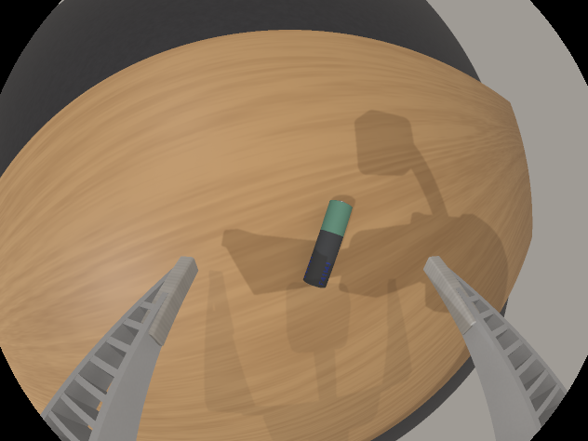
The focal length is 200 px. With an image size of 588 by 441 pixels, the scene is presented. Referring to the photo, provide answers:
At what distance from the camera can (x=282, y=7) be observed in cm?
94.4

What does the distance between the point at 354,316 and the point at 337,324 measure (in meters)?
0.014

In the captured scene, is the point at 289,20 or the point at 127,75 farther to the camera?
the point at 289,20

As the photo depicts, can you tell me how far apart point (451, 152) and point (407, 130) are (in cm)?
7.7

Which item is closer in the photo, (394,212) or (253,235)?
(253,235)

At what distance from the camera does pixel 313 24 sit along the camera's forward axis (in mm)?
1015

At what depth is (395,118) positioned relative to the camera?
5.40 inches

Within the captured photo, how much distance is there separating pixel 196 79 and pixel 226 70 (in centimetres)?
2.1

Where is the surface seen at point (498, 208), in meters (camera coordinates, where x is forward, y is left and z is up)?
(0.209, -0.341, 0.019)

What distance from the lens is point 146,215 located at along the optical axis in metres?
0.093

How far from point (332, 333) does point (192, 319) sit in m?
0.096

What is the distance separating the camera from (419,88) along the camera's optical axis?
148 millimetres

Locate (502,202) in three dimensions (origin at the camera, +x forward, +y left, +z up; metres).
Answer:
(0.218, -0.377, 0.033)

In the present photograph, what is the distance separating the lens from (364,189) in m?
0.129

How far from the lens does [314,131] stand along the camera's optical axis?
4.66 inches

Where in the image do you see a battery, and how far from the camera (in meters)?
(327,244), 0.108 meters

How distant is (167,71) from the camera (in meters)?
0.090
